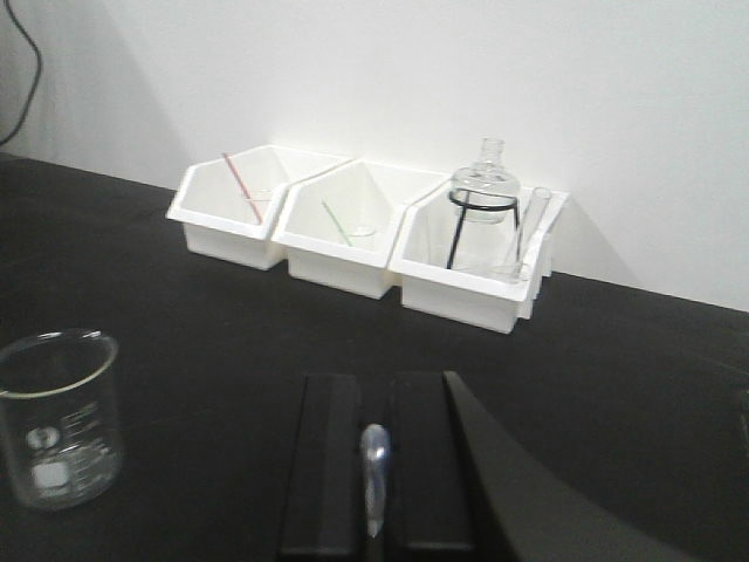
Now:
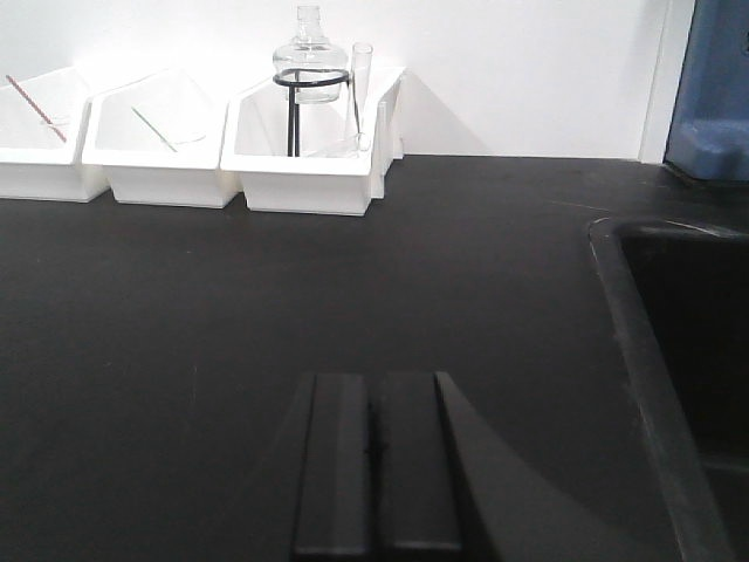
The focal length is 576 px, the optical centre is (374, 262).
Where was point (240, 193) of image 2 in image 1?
[395, 287]
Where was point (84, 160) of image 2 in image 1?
[273, 239]
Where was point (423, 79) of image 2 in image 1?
[583, 207]
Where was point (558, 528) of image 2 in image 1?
on the gripper
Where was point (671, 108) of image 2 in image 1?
out of view
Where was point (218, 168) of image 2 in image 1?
[385, 267]
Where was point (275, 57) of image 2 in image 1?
[453, 178]
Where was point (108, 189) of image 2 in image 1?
[283, 261]
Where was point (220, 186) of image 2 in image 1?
[382, 281]
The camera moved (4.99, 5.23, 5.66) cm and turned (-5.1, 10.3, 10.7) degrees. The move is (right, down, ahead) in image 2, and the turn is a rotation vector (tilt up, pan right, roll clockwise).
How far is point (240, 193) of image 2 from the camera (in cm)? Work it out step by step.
In image 1: (395, 287)
Lens distortion: small
Without the rotation = (395, 287) rotated by (5.1, -10.3, -10.7) degrees = (291, 241)
Disparity in x = 291 - 240 = 51 px
Pixels from centre = 291 - 374 = -83 px
Depth = (focal length · move right - pixels from centre · move ahead) / disparity = (576 · 4.99 - (-83) · 5.66) / 51 = (2874.24 - (-469.78)) / 51 = 3344.02 / 51 = 65.6 cm
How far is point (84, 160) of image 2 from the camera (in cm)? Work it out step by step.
In image 1: (273, 239)
Lens distortion: small
Without the rotation = (273, 239) rotated by (5.1, -10.3, -10.7) degrees = (153, 215)
Disparity in x = 153 - 84 = 69 px
Pixels from centre = 153 - 374 = -221 px
Depth = (focal length · move right - pixels from centre · move ahead) / disparity = (576 · 4.99 - (-221) · 5.66) / 69 = (2874.24 - (-1250.86)) / 69 = 4125.1 / 69 = 59.8 cm
